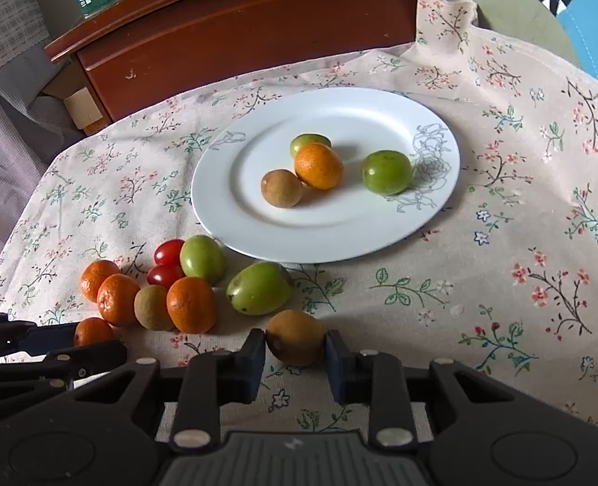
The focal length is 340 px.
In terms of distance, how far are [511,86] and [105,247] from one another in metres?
0.375

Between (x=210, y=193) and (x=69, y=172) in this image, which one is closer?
(x=210, y=193)

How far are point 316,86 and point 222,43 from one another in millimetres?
125

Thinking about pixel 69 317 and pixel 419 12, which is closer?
pixel 69 317

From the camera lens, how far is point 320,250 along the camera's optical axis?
196 millimetres

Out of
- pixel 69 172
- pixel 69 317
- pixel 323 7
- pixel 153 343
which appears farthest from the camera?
pixel 69 172

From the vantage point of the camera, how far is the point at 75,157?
0.395 m

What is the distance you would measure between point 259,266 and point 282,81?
0.276m

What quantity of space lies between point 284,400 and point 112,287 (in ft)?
0.407

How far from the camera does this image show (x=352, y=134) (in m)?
0.274

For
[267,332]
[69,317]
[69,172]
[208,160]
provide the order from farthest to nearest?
1. [69,172]
2. [208,160]
3. [69,317]
4. [267,332]

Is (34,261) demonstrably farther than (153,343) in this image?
Yes

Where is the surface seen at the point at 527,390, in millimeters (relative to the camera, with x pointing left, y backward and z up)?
(-108, -124, -68)

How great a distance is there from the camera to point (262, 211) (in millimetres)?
236

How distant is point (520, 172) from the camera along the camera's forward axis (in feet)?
0.712

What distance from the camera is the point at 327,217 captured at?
220mm

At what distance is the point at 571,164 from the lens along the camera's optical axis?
18.0 centimetres

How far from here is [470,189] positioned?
0.685ft

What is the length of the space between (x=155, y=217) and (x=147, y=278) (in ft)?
0.240

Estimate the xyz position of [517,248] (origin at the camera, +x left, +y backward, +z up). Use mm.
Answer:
(-128, -172, -2)

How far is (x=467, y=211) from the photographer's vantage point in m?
0.196

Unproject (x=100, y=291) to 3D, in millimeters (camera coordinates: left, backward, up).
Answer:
(126, -191, -30)

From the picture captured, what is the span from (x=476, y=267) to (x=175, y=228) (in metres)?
0.210
